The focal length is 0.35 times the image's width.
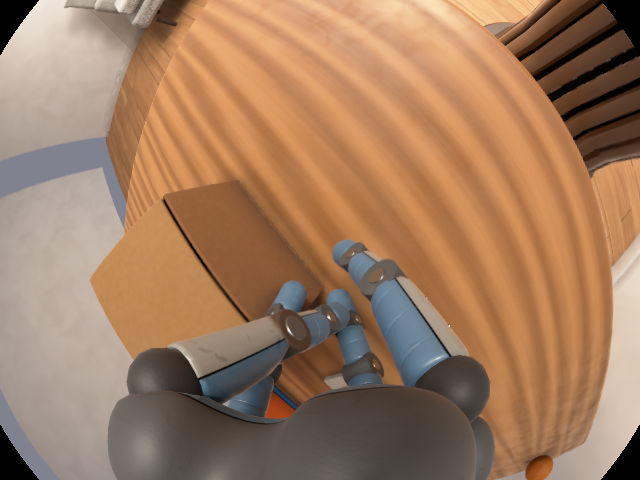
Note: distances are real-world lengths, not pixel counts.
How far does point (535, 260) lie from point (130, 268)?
0.366m

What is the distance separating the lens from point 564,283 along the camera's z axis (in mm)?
126

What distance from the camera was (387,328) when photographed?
7.3 centimetres

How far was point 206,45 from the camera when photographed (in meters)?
0.199

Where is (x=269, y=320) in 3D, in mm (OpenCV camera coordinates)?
(-21, 34, 88)

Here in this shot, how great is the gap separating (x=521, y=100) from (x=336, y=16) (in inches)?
7.35

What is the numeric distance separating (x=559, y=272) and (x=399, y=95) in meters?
0.232

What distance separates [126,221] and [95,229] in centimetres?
292.9

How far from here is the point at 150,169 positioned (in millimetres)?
324

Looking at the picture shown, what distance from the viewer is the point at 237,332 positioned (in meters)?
0.070

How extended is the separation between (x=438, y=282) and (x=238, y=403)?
0.624 feet

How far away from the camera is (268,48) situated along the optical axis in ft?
0.574

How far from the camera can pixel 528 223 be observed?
0.135 meters

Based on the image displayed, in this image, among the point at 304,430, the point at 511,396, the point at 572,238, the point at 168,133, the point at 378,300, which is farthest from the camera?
the point at 168,133

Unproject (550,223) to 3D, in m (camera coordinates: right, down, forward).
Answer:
(0.209, -0.015, 0.124)

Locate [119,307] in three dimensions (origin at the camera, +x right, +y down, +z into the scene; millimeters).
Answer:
(-178, 60, 134)

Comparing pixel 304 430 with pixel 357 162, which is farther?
pixel 357 162

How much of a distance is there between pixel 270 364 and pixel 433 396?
59mm

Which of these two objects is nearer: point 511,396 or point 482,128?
point 482,128

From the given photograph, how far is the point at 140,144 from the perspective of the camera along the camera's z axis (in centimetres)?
32.3

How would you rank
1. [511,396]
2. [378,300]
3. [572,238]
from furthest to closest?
1. [511,396]
2. [572,238]
3. [378,300]

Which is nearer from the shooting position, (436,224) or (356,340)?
(356,340)

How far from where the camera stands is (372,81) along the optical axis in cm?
15.5
